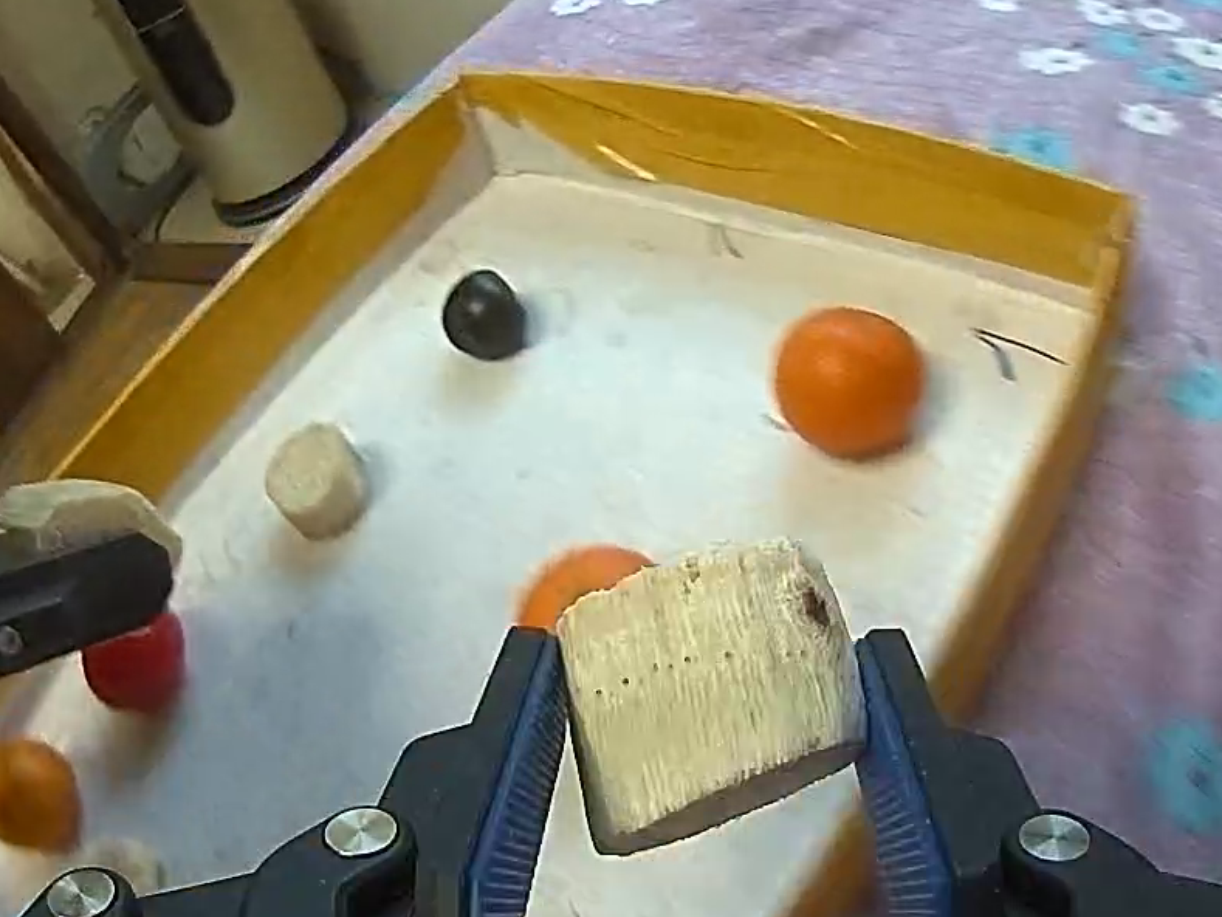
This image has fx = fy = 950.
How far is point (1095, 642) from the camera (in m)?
0.182
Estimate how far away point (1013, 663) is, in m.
0.184
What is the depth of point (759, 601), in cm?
10.6
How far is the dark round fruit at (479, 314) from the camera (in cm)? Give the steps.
Actual size ≈ 2.7 cm
Edges: (457, 280), (509, 357)
Size in pixels = √((509 - 457)² + (357 - 280)²) = 93 px
Distance from the camera = focal length × actual size / size in pixels = 950 × 2.7 / 93 = 27.6 cm
